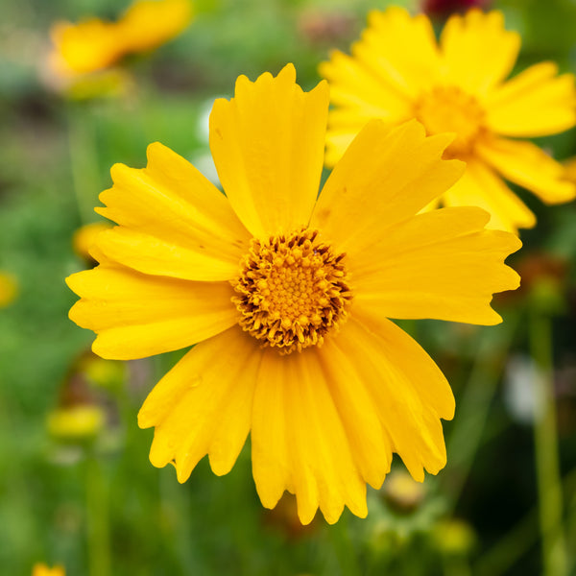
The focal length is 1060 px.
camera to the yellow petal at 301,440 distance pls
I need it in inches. 4.8 in.
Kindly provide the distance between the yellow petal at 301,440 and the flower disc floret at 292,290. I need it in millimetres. 18 mm.
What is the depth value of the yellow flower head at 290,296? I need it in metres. 0.126 m.
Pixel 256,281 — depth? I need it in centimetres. 12.4 cm.
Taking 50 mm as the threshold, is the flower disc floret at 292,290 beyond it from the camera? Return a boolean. True
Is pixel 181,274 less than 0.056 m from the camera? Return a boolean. False
